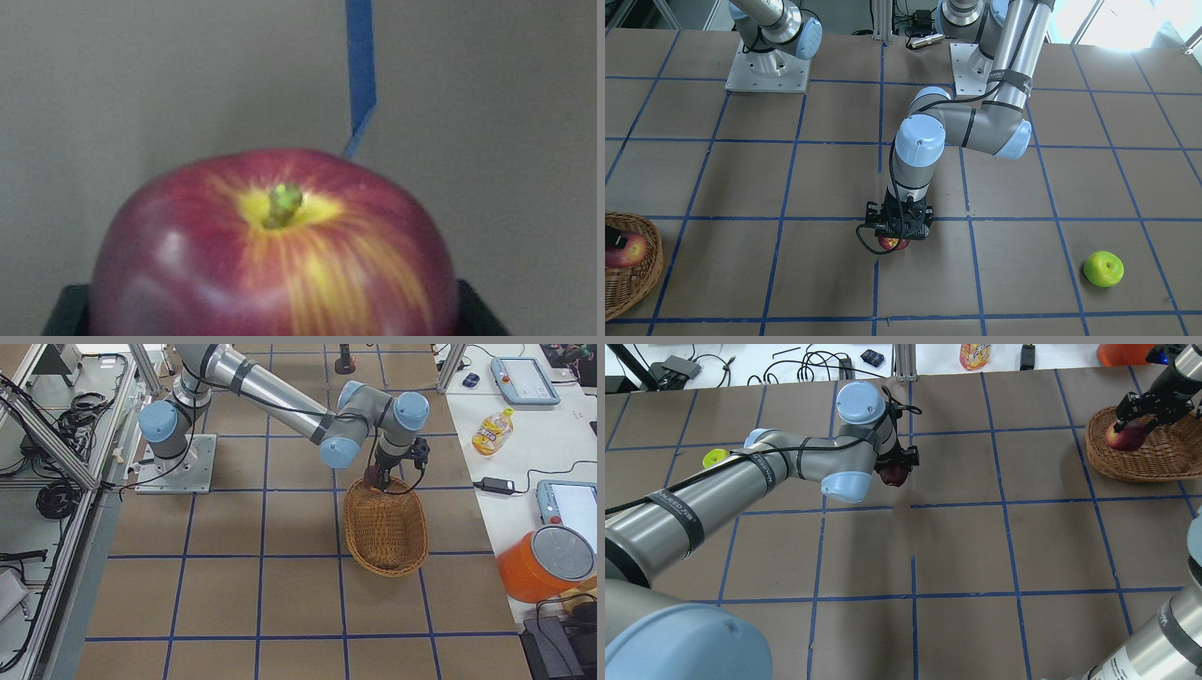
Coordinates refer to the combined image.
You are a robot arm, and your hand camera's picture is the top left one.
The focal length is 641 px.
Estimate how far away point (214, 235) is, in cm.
14.4
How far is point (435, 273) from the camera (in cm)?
14.9
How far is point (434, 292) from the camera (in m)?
0.143
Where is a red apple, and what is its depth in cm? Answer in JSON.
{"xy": [274, 294], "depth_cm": 13.4}
